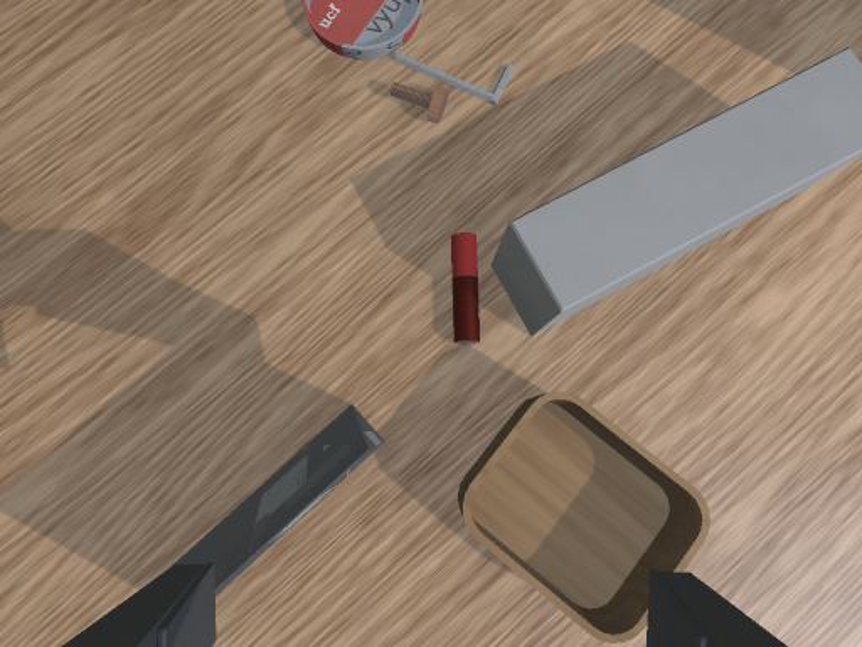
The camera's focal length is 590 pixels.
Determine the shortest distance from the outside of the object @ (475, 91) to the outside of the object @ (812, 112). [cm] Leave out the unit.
6.1
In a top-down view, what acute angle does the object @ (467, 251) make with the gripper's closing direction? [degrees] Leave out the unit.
88
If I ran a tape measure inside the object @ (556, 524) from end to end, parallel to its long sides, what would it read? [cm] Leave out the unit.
6.8
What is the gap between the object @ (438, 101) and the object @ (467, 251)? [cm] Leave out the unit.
5.0
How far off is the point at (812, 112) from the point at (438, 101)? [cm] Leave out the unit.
13.4
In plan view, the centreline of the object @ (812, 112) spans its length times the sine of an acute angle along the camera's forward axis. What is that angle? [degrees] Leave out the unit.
28
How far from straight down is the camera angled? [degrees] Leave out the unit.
10
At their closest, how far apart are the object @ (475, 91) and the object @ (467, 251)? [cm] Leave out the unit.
6.1
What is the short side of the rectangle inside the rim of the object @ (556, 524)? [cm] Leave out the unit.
5.5
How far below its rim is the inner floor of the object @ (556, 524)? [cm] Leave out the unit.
2.7
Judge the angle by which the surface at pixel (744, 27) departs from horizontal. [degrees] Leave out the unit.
0
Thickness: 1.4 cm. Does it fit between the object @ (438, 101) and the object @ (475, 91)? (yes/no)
No
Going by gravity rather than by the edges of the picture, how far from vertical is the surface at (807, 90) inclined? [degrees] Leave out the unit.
90
